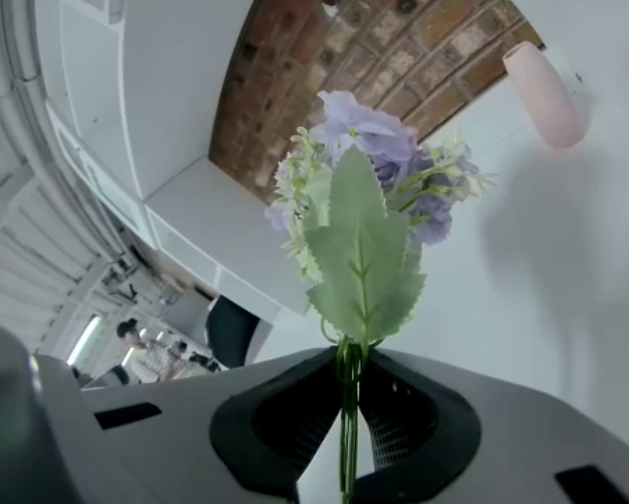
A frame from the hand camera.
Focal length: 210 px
Okay, pixel column 461, row 320 versus pixel column 398, row 426: which one's closer to the camera? Answer: pixel column 398, row 426
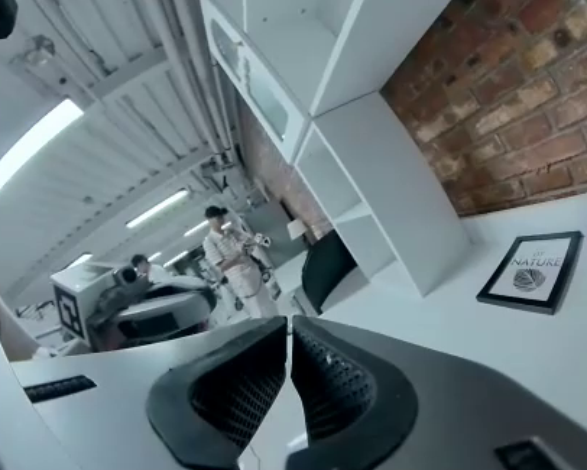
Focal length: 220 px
Okay, pixel column 308, row 271 versus pixel column 294, row 84: which one's closer to the camera? Answer: pixel column 294, row 84
